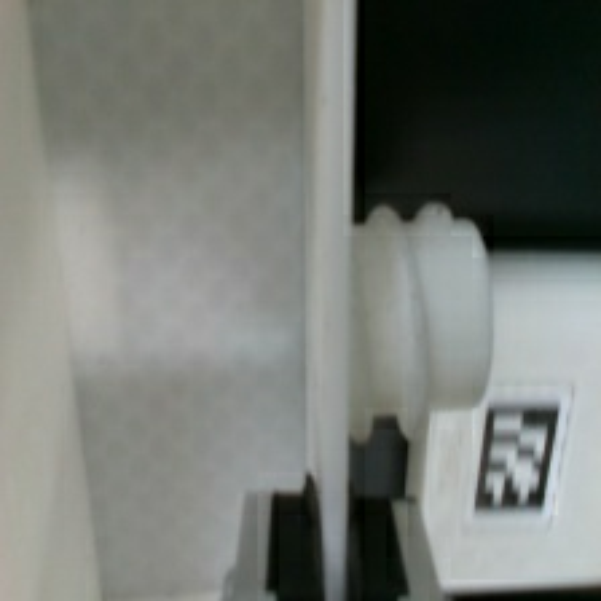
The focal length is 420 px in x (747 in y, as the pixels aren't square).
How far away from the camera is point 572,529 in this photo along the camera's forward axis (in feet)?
0.394

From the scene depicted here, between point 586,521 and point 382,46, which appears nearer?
point 382,46

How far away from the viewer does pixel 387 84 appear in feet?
0.333

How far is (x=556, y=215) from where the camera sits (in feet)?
0.368

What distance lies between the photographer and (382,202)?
10.7 centimetres

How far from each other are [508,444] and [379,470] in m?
0.035

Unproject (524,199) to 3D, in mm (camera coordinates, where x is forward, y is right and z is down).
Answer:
(110, 57, -14)

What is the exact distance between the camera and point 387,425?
0.121 metres

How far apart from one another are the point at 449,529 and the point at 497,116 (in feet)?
0.205

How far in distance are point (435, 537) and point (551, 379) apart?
0.038 meters

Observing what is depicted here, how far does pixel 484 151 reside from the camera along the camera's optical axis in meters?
0.107

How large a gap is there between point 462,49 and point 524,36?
15 mm

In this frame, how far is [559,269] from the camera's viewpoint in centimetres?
10.7

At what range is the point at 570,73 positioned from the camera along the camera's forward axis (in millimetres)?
105

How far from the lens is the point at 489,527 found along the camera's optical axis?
11.7 cm

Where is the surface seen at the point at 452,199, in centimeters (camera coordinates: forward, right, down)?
(10.9, 3.8, -1.4)

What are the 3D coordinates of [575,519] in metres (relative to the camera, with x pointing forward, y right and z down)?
(0.119, 0.076, 0.035)

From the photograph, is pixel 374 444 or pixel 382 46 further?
pixel 374 444
